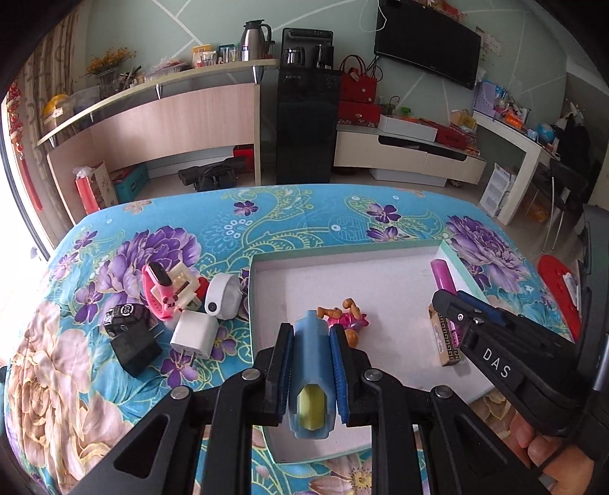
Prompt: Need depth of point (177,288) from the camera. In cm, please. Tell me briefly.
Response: The depth is 22.3 cm.

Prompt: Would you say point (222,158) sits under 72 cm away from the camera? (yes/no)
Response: No.

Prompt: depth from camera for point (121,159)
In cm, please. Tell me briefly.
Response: 108.4 cm or so.

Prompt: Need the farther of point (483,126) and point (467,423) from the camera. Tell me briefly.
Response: It's point (483,126).

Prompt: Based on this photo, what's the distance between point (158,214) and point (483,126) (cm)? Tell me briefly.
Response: Roughly 224.6 cm in a straight line.

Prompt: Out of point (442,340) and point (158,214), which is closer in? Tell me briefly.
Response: Point (442,340) is closer to the camera.

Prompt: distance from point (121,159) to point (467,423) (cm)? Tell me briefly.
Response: Best guess: 186.4 cm.

